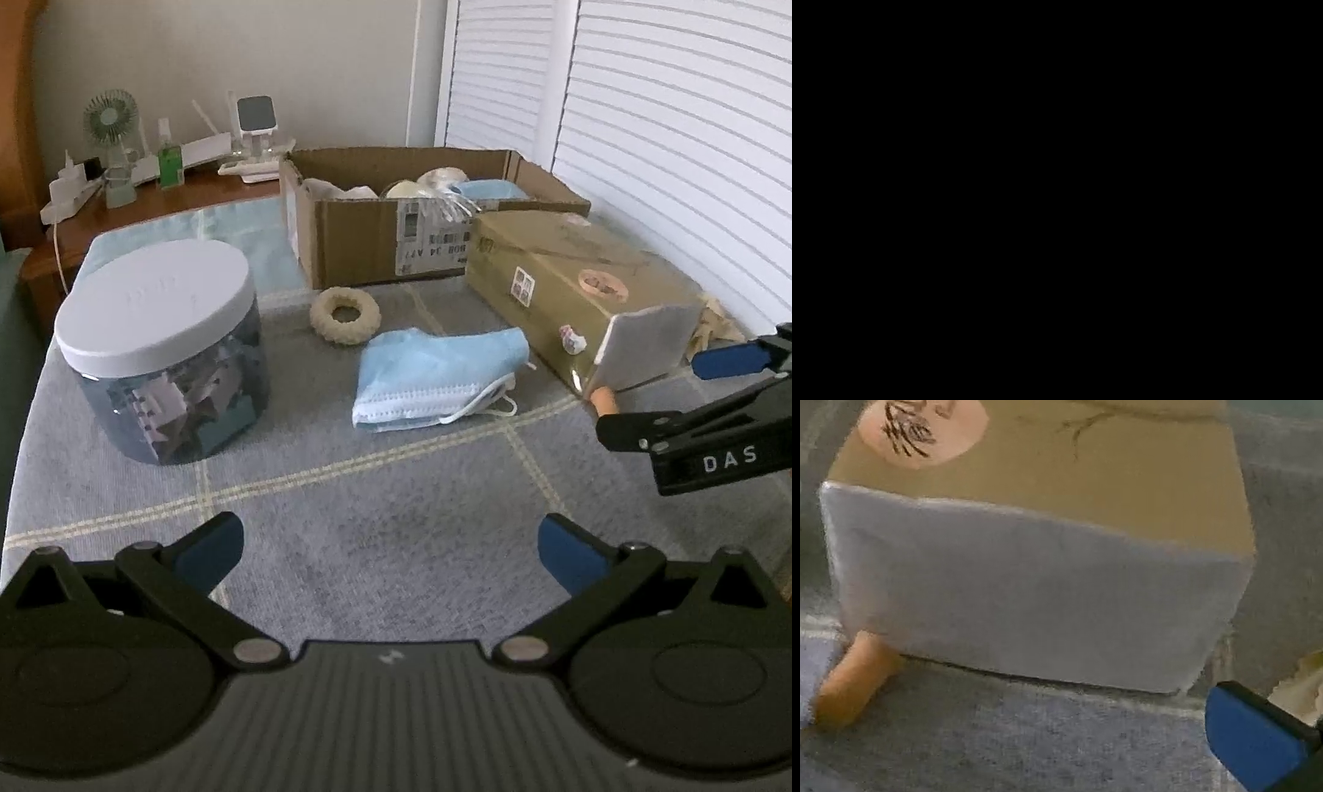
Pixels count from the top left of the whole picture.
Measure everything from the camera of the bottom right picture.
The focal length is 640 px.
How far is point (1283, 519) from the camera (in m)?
0.218
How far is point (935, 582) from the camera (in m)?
0.144
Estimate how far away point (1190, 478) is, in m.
0.140
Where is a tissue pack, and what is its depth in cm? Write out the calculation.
Position in the image: (1051, 479)
Edges: (846, 437), (1249, 511)
Size in the image = sqrt((1249 - 846)^2 + (511 - 437)^2) = 410 px
Actual size ≈ 9.2 cm
Depth = focal length * actual size / size in the image = 640 * 9.2 / 410 = 14.4 cm
